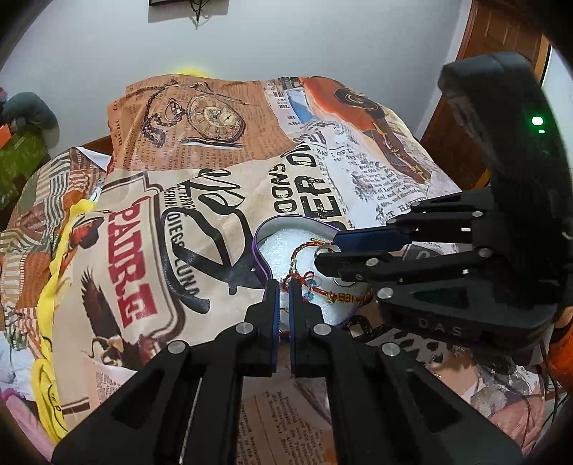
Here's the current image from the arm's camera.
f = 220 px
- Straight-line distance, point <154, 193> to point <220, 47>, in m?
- Approximately 1.060 m
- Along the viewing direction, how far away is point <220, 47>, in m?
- Approximately 0.823 m
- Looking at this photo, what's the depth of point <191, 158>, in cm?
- Approximately 33.2 cm
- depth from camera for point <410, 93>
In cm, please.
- Approximately 141.1 cm
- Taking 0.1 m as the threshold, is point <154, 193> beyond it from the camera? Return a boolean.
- True
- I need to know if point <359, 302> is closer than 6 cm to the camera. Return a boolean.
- False
